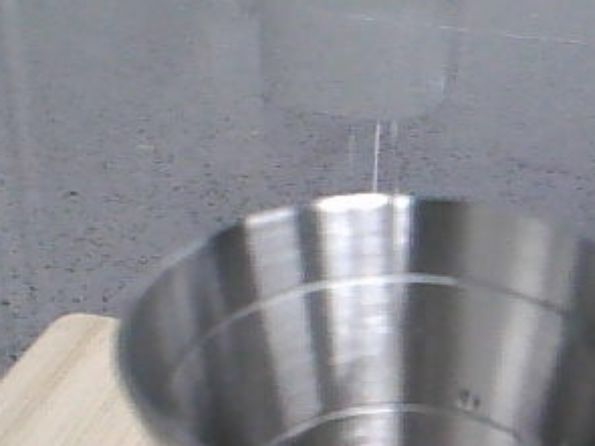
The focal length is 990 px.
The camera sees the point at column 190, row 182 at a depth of 49 centimetres.
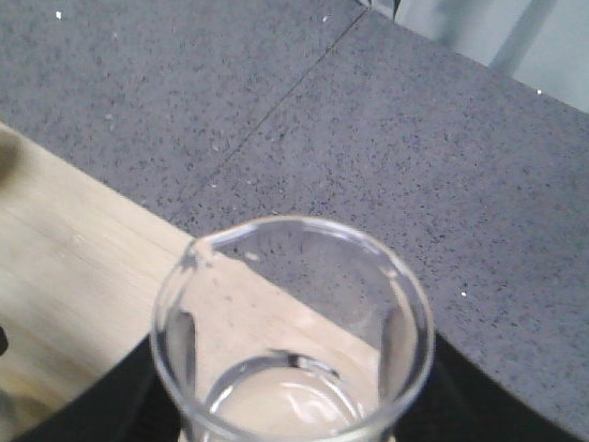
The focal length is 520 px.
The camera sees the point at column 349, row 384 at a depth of 13 centimetres.
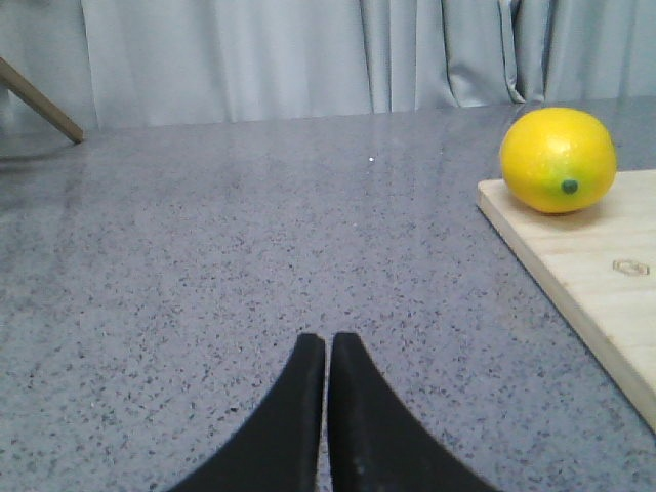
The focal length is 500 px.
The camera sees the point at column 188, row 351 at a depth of 25 centimetres.
